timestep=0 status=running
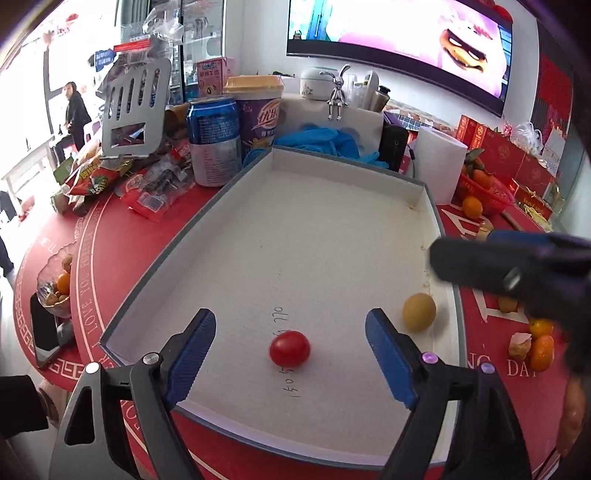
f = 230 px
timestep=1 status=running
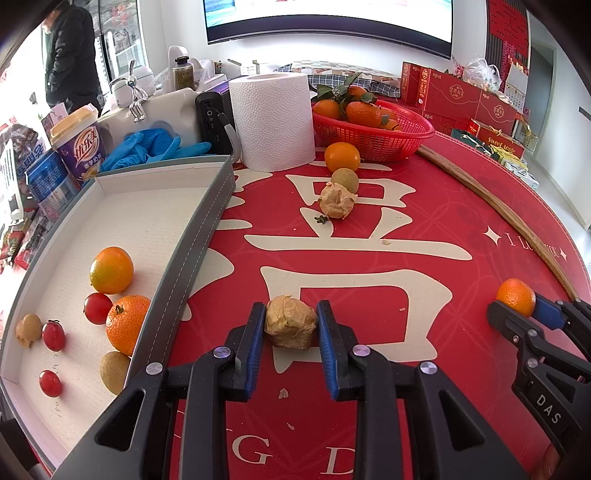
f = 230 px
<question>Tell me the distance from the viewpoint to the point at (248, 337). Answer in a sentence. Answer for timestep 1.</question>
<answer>The camera sees the point at (248, 337) at a depth of 8.7 centimeters.</answer>
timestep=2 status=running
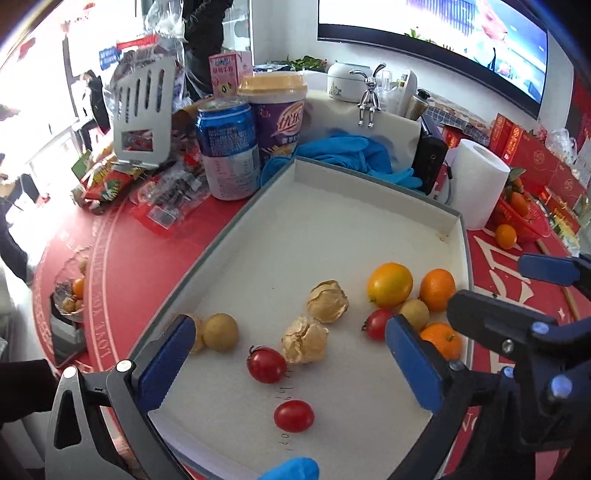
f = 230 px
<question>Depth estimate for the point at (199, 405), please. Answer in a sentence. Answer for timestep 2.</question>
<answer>The camera's distance to the point at (199, 405) comes out to 11.9 centimeters.</answer>
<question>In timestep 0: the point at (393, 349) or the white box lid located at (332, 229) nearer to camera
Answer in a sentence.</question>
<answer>Between the point at (393, 349) and the white box lid located at (332, 229), the lens is nearest to the point at (393, 349).</answer>
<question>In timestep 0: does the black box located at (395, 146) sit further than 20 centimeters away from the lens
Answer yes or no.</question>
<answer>Yes.</answer>
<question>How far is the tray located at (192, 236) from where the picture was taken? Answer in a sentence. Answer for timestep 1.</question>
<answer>The distance from the camera to the tray located at (192, 236) is 13.6 centimeters.</answer>
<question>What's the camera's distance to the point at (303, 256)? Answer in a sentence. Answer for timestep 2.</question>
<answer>Along the camera's viewing axis, the point at (303, 256) is 20.1 centimeters out.</answer>
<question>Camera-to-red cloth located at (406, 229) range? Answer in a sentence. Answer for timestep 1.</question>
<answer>The red cloth located at (406, 229) has a depth from the camera of 16.9 centimeters.</answer>
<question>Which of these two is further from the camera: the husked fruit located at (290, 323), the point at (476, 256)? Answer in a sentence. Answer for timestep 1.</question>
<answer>Ranking the husked fruit located at (290, 323) and the point at (476, 256) by depth, the farther comes out as the point at (476, 256).</answer>
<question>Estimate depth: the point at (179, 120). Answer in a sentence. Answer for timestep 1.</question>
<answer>Along the camera's viewing axis, the point at (179, 120) is 21.0 centimeters out.</answer>
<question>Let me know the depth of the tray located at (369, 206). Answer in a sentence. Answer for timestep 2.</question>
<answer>The distance from the camera to the tray located at (369, 206) is 24.7 centimeters.</answer>
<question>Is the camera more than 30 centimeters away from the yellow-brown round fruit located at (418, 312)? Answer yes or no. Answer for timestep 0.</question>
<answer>No.</answer>
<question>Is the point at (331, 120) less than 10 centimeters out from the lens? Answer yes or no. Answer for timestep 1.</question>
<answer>No.</answer>
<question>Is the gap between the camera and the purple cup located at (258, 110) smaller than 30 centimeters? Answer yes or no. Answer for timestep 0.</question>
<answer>Yes.</answer>
